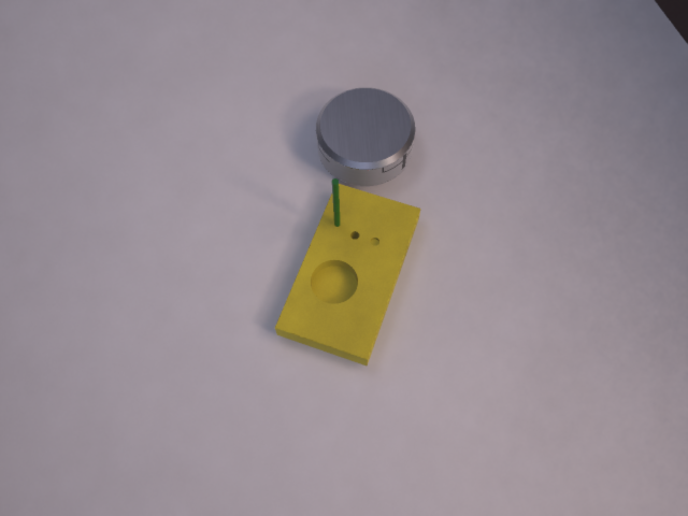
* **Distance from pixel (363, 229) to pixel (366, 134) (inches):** 3
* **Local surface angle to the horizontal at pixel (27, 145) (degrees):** 0
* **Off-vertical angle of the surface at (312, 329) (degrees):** 90
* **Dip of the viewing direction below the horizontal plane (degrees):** 65
